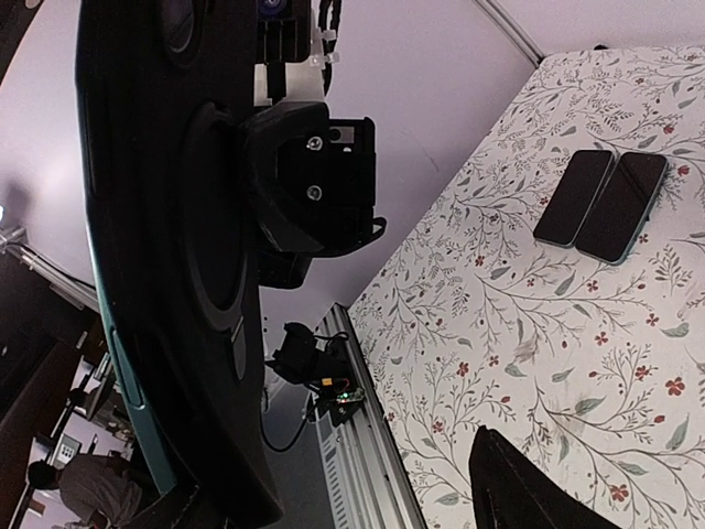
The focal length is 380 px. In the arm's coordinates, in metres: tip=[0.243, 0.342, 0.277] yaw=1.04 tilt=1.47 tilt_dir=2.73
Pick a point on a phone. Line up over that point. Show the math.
Phone: at (613, 225)
Spot straight below the gripper: (358, 455)
Gap right in the image: about 0.132 m
Gap up in the image: about 0.254 m
Image right, in the arm's axes = (cos(yaw), sin(yaw)) = (cos(1.04), sin(1.04)) = (0.506, 0.862)
Image up, in the arm's axes = (-sin(yaw), cos(yaw)) = (-0.862, 0.506)
Move = gap right * image right + gap up * image up = 0.132 * (0.506, 0.862) + 0.254 * (-0.862, 0.506) = (-0.152, 0.242) m
Target = tip + move = (0.243, 0.342) + (-0.152, 0.242) = (0.091, 0.584) m
Length of the move = sqrt((-0.152)^2 + 0.242^2) = 0.286 m
Lined up before the move (within 0.02 m)? 0.286 >= 0.02, so no
